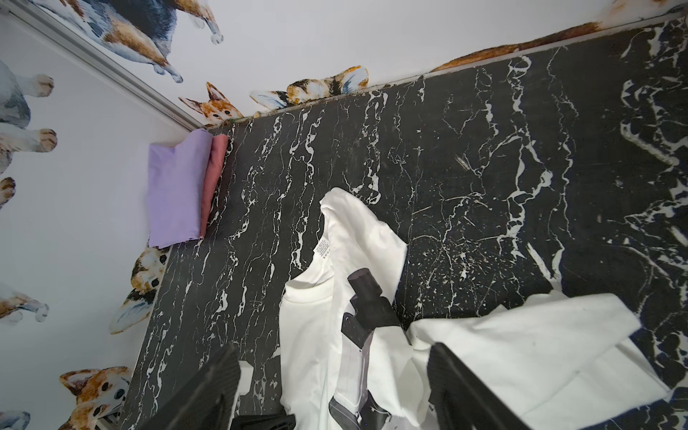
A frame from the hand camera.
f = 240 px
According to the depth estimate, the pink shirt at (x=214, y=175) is 0.58m from the camera.
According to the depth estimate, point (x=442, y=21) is 0.36m from the camera.
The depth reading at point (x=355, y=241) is 0.36m.
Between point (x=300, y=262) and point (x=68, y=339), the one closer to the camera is point (x=300, y=262).
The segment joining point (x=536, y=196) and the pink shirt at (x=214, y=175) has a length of 0.61m.
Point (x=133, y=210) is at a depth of 0.60m.
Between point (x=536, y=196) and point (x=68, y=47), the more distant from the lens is point (x=68, y=47).
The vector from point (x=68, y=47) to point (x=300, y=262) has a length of 0.62m.
